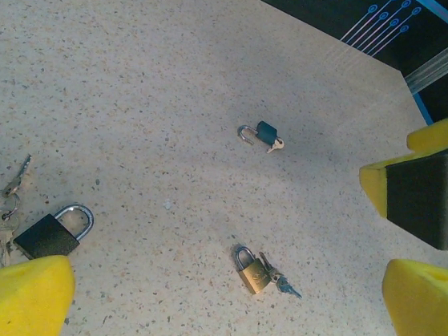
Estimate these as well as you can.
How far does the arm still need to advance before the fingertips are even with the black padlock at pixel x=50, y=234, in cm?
Approx. 10 centimeters.
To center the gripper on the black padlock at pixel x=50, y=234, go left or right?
Left.
